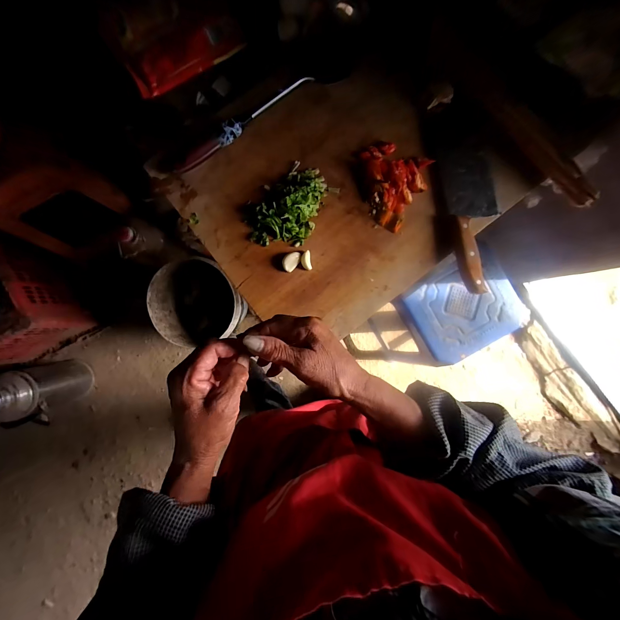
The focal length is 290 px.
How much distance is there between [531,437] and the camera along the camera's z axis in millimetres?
1304

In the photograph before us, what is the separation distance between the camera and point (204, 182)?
0.447 m

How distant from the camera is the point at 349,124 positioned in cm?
45.0

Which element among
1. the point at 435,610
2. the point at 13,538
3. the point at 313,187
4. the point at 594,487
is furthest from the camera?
the point at 13,538

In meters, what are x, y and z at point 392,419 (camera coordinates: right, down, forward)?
(0.080, 0.107, 0.284)

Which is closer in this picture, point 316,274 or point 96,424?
point 316,274

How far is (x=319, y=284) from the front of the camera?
0.444 metres

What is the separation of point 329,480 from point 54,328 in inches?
46.92

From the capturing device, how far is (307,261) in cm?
43.6

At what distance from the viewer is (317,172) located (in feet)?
1.459

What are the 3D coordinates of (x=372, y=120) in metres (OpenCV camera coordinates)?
(0.098, -0.295, 0.454)

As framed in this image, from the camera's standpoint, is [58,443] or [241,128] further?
[58,443]

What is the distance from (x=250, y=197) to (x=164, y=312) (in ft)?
2.347

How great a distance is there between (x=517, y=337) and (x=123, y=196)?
1.653 metres

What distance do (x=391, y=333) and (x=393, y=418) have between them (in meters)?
1.007

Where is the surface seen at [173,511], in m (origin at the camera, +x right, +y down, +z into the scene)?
(-0.112, 0.165, 0.239)

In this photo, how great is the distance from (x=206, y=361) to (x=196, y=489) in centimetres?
11.1

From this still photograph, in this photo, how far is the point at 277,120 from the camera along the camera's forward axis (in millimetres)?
443

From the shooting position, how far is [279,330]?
287 mm

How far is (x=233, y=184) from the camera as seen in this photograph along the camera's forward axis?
44.9 cm

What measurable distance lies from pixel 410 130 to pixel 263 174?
24.2cm

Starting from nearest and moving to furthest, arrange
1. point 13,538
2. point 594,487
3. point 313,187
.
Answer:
1. point 594,487
2. point 313,187
3. point 13,538

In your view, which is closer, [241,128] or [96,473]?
[241,128]
